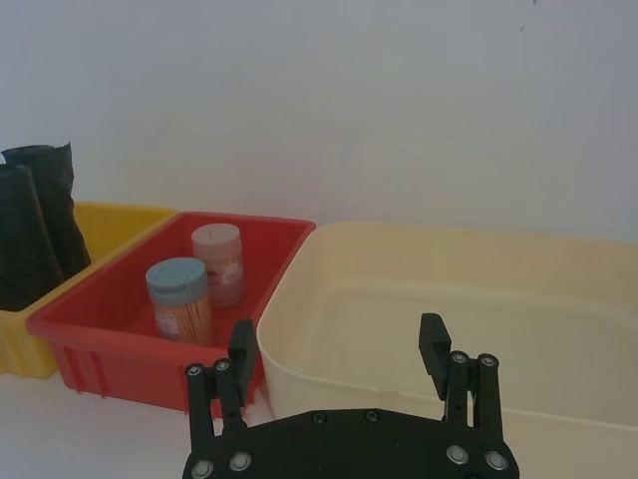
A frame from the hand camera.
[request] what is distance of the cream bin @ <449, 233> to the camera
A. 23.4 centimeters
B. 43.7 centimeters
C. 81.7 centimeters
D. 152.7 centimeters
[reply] B.
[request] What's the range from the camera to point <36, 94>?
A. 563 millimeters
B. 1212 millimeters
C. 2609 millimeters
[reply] A.
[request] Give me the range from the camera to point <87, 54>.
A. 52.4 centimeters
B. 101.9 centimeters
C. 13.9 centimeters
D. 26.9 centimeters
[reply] A.
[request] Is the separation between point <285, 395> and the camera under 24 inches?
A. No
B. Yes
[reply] B.
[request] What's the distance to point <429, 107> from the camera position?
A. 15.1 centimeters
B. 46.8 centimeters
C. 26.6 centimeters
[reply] B.
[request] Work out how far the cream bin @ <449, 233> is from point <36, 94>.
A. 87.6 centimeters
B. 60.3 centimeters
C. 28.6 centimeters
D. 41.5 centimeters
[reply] B.
